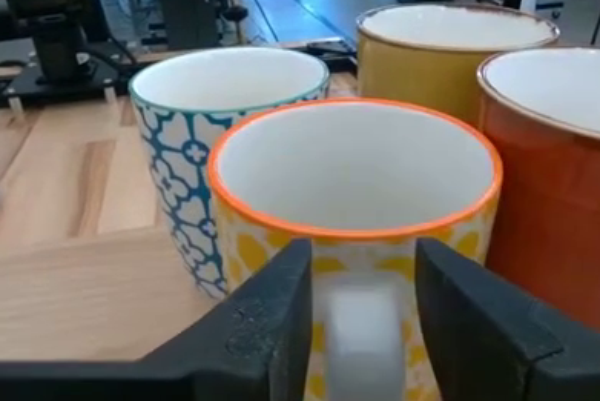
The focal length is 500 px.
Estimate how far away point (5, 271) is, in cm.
27.5
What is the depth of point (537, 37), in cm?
23.9
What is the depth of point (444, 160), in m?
0.166
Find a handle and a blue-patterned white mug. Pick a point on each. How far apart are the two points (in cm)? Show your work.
Handle: at (364, 344), depth ≈ 10.9 cm
Blue-patterned white mug: at (204, 88), depth ≈ 23.3 cm
Gap in the image plane ≈ 9.9 cm
Depth gap = 23.3 - 10.9 = 12.4 cm
Distance = sqrt(gap in the image plane^2 + depth gap^2) = sqrt(9.9^2 + 12.4^2) = 15.9 cm
